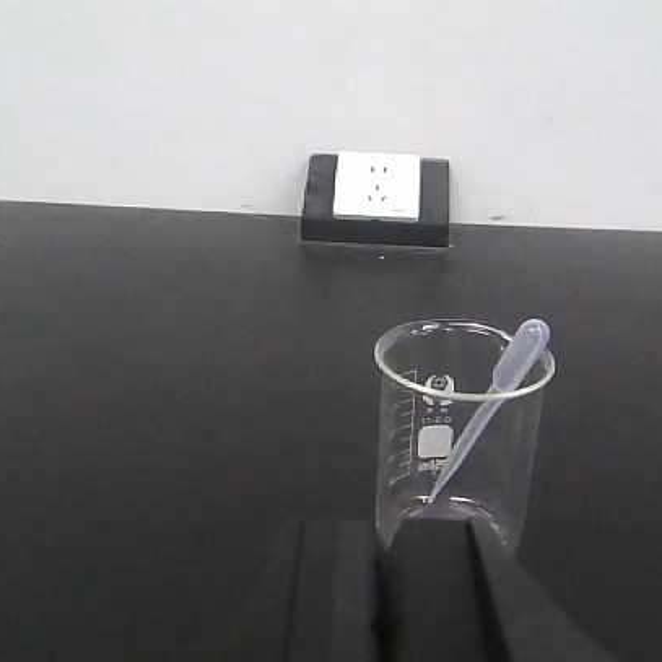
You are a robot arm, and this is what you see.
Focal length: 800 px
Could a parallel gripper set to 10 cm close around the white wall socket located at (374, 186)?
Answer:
Yes.
